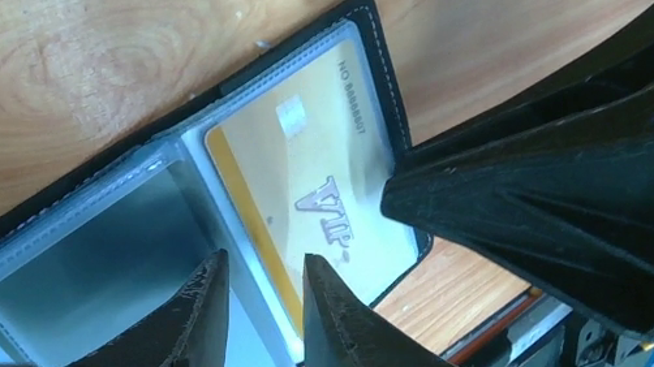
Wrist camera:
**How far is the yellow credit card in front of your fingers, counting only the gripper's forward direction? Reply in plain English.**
1.2 in in the pointing direction.

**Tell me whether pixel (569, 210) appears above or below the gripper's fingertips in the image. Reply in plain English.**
In the image, pixel (569, 210) is above the gripper's fingertips.

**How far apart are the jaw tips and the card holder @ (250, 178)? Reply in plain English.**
That's about 0.9 in.

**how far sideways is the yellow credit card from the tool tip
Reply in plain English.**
0.4 in to the right, more or less.

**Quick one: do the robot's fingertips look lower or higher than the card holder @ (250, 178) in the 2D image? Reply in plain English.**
The robot's fingertips are lower in the 2D image.

